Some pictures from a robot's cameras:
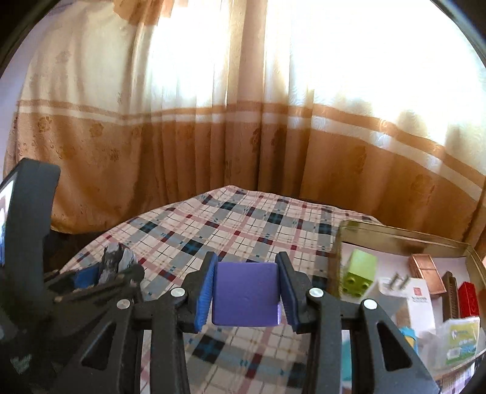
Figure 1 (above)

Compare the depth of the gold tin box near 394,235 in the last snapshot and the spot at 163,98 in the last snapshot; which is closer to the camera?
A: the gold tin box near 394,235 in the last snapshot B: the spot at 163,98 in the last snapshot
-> A
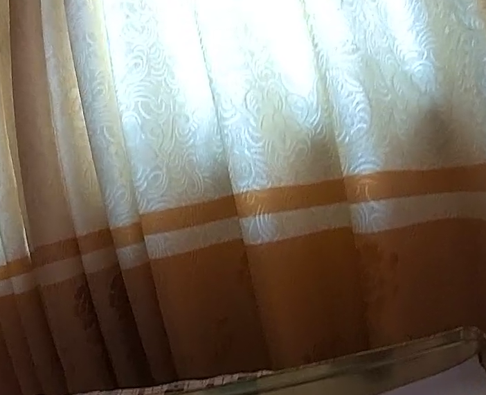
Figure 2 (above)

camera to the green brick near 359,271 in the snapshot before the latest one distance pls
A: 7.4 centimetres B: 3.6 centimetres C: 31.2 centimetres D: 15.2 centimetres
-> D
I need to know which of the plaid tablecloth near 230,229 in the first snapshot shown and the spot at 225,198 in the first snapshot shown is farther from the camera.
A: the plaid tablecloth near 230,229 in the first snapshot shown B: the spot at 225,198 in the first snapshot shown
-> B
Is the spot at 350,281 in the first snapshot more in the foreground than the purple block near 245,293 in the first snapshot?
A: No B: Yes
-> A
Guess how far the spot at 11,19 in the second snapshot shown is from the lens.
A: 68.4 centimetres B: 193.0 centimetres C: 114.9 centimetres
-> A
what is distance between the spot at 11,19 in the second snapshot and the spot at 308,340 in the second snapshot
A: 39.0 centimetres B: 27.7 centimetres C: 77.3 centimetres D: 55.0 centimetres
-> C
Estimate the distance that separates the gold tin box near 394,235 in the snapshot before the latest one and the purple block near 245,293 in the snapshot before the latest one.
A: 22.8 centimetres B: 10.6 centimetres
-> A
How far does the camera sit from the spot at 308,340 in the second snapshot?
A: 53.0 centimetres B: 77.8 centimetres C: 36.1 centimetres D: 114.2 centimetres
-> A
